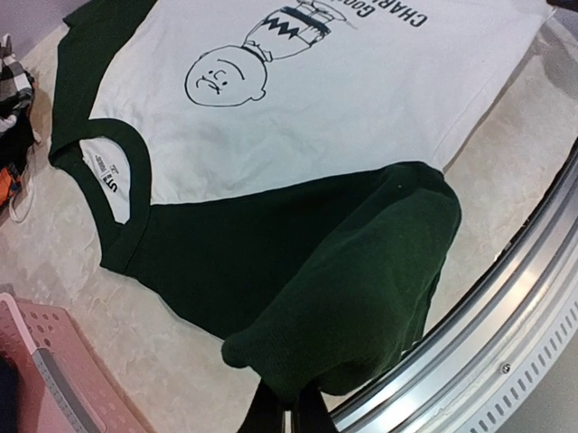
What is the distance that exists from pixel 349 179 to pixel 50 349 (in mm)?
303

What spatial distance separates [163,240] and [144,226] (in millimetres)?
26

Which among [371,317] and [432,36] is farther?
[432,36]

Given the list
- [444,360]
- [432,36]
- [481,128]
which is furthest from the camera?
[432,36]

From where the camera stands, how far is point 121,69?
0.328 meters

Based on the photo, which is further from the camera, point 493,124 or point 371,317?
point 493,124

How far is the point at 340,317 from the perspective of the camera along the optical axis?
9.4cm

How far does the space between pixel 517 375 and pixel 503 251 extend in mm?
127

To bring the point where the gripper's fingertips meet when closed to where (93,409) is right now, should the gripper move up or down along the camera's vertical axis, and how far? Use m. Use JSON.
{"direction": "down", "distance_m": 0.107}

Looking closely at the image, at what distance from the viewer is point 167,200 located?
276 mm

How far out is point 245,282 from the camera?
0.249 m

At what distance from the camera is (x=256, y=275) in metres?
0.250

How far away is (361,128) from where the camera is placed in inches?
11.14

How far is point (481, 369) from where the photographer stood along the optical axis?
0.218 m

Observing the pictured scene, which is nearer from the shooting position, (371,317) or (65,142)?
(371,317)

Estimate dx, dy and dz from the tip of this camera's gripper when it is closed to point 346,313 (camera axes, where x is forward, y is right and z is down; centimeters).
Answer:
(0.3, 1.9, -1.9)

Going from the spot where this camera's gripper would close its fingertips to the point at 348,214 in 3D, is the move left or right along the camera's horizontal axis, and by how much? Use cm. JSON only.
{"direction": "right", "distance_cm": 5.1}

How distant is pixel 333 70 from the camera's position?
302mm

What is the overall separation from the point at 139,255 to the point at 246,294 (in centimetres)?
10.6

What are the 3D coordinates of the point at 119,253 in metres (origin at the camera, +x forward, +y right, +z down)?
(0.259, -0.158, 0.039)

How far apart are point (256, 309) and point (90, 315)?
17.3cm

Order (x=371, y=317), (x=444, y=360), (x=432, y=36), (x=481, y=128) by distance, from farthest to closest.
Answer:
(x=432, y=36), (x=481, y=128), (x=444, y=360), (x=371, y=317)

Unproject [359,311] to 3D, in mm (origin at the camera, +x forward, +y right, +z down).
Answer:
(98, 25, 34)

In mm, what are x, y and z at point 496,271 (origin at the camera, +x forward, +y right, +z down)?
(241, 199, 56)

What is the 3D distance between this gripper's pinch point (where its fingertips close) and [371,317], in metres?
0.034

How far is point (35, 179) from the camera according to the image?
29.8cm

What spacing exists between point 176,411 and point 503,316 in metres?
0.315
